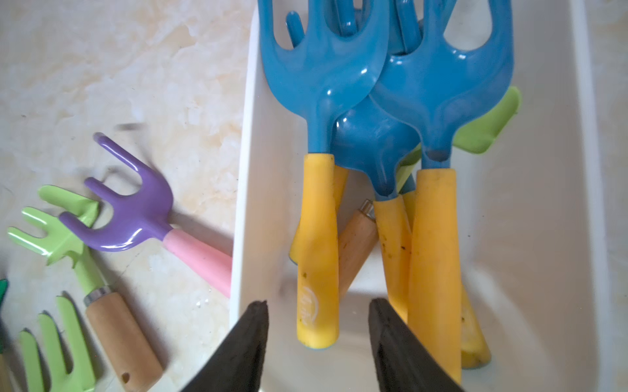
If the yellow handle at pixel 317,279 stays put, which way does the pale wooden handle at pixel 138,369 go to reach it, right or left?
right
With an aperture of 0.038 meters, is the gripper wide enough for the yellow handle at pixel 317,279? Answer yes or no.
yes
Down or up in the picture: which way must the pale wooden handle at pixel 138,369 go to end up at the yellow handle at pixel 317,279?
up
